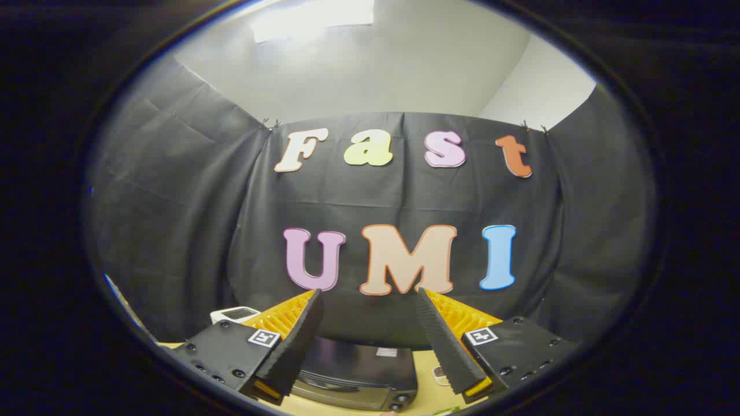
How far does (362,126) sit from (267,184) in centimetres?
61.5

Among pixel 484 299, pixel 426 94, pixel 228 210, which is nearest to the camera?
pixel 484 299

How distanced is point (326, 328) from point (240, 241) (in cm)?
64.8

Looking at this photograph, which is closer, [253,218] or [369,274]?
[369,274]

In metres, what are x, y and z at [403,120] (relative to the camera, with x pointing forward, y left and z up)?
(0.886, -0.157, 0.583)

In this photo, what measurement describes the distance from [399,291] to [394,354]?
304 millimetres

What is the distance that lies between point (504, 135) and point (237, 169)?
150.3 cm

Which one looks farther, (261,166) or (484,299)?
(261,166)

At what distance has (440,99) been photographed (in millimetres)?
1676

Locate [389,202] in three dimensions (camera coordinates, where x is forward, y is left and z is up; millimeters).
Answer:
(759, -62, 61)

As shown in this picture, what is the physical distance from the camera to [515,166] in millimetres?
724

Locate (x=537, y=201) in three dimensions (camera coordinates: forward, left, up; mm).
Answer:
(669, -796, 77)

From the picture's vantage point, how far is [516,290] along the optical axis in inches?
23.29

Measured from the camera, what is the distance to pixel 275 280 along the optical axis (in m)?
0.752

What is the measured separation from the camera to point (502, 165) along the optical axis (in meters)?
0.737

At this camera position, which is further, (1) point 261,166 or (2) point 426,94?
(2) point 426,94

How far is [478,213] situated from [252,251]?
106.4 centimetres

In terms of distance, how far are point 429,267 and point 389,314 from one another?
0.264 metres

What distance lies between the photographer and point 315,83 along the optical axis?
1.461 metres

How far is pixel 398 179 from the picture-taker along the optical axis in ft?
2.575

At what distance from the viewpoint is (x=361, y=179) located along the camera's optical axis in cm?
81.3

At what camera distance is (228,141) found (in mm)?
752

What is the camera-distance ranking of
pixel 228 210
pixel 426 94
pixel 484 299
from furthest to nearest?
1. pixel 426 94
2. pixel 228 210
3. pixel 484 299
